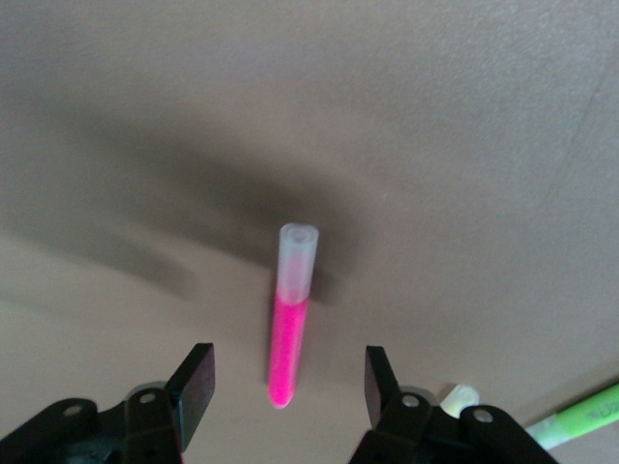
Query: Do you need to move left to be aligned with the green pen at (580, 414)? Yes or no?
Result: No.
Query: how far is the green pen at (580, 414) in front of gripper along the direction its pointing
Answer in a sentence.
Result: Measured along the approach axis, the fingertips are short of the green pen at (580, 414) by 6.2 cm.
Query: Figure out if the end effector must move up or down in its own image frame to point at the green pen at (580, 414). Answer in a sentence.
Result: In the wrist camera image, pointing straight at the green pen at (580, 414) requires the gripper to move down.
